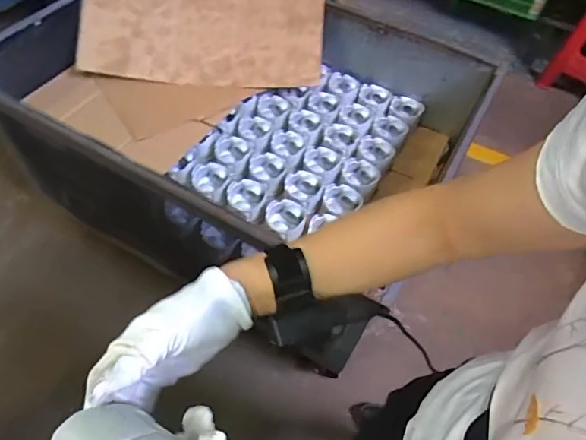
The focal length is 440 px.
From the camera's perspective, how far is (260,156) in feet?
3.658

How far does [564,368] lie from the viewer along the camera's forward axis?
231 mm

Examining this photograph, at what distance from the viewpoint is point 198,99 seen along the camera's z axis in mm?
1196

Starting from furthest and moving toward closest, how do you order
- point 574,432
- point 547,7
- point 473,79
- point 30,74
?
point 547,7 → point 473,79 → point 30,74 → point 574,432

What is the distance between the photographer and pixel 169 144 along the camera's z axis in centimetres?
115.1

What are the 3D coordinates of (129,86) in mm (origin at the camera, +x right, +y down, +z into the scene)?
(-429, -350, 1153)

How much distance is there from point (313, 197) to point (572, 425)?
84.2 centimetres

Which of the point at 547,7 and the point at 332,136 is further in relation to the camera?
the point at 547,7

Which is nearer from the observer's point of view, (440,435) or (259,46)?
(440,435)

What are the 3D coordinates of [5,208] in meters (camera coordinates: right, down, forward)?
(-0.970, -0.039, 1.477)

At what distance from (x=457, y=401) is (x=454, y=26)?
2.251 m

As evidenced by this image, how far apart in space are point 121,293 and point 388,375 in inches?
33.49

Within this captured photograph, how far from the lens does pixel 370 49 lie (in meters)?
1.213

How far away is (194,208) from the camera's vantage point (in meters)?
0.794

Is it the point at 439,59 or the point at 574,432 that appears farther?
the point at 439,59

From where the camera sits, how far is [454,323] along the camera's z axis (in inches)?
51.83

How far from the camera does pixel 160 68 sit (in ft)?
3.868

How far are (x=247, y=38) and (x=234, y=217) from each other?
658 mm

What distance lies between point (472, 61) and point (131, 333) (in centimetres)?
110.2

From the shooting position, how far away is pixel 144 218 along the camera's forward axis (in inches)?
41.77

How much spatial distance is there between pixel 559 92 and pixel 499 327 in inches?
54.99

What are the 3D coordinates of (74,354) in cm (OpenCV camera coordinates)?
(-66.9, 41.1, 134.6)

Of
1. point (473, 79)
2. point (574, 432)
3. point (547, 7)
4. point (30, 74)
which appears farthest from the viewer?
point (547, 7)
